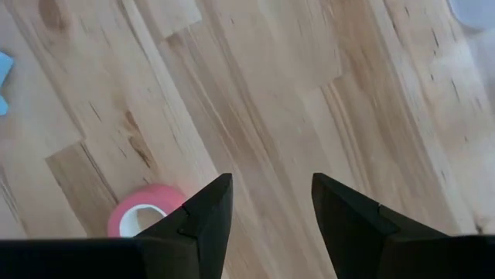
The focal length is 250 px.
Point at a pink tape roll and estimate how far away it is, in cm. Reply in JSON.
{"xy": [158, 198], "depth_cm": 19.6}
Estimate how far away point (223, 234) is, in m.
0.08
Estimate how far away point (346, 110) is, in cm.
20.3
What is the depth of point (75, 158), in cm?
21.5
